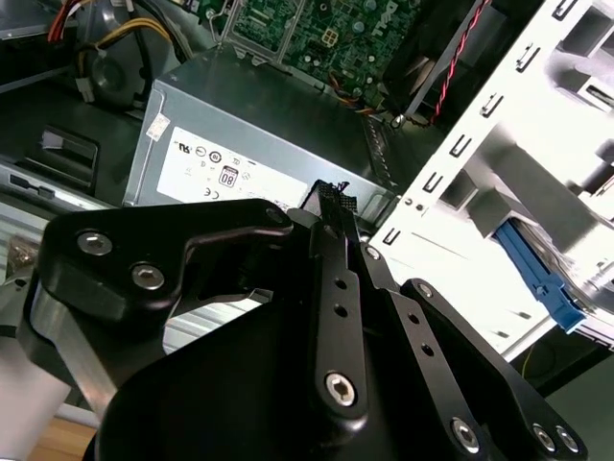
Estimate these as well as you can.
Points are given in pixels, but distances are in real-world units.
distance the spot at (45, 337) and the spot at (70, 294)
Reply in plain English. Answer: Estimated: 1.9 centimetres.
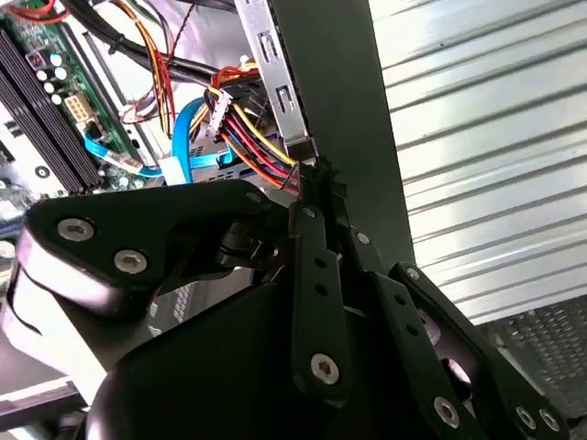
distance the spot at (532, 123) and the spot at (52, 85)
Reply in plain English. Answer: Estimated: 42.4 centimetres.
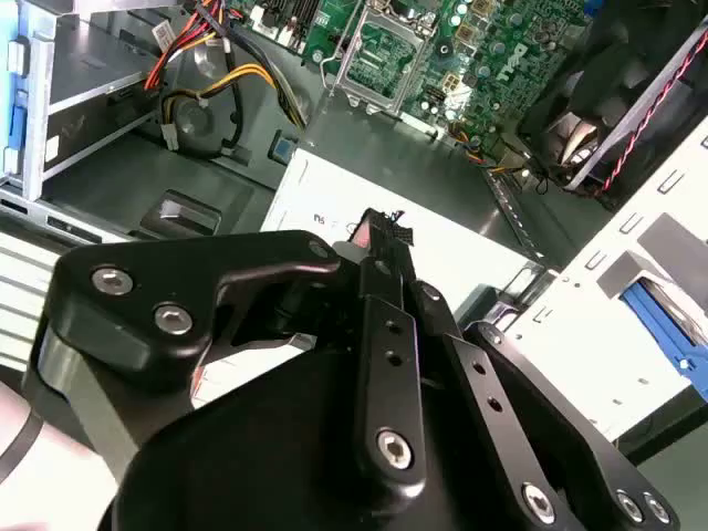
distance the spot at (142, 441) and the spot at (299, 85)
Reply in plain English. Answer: Estimated: 30.3 centimetres.
